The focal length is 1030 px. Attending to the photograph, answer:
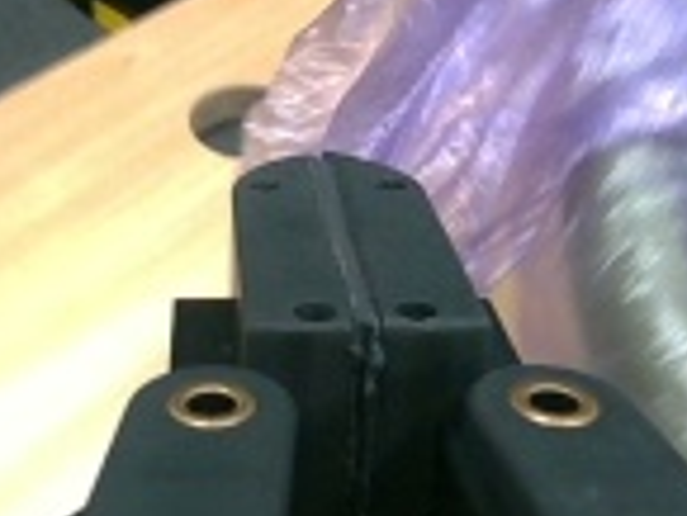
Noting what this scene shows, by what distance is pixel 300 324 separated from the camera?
0.083 meters

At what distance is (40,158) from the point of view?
0.392 m

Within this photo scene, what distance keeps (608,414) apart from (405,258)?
2.5 cm

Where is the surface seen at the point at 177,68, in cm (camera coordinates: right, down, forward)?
(-7.3, -8.3, 44.3)

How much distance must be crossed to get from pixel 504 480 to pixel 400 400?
15mm

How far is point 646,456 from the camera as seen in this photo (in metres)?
0.072

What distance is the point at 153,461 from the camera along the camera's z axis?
0.222ft

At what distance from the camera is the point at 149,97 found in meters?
0.427

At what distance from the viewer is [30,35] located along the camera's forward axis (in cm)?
152.6

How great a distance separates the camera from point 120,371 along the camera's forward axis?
324 mm

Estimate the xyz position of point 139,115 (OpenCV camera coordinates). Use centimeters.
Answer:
(-8.4, -5.9, 41.8)

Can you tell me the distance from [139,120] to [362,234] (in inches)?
13.01

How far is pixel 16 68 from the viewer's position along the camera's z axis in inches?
57.77

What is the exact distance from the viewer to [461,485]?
0.080m

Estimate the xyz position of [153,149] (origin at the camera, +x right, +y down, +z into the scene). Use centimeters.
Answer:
(-7.6, -4.3, 40.4)
